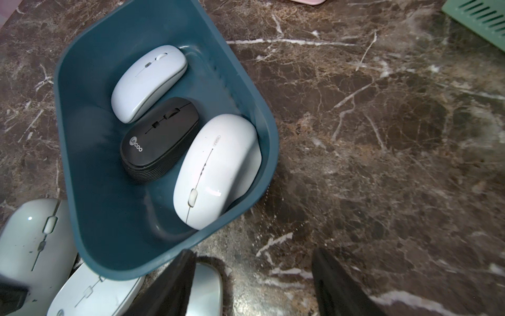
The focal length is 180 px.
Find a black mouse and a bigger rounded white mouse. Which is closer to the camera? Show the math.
Black mouse: at (161, 139), depth ≈ 17.9 cm
Bigger rounded white mouse: at (215, 169), depth ≈ 15.5 cm
Depths: 15.5 < 17.9
Answer: bigger rounded white mouse
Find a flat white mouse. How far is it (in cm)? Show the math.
Position in the image: (149, 81)
Edges: (114, 112), (179, 49)
Apparent span = √((179 − 114)² + (112 − 49)²) = 91 px
Real span ≈ 10.8 cm
Distance = focal length × real span ÷ apparent span = 180 × 10.8 ÷ 91 = 21.4 cm
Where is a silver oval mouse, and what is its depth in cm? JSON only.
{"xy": [207, 287], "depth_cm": 14.7}
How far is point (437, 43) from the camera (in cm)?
18.1
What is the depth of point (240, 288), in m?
0.158
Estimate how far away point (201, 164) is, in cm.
15.9
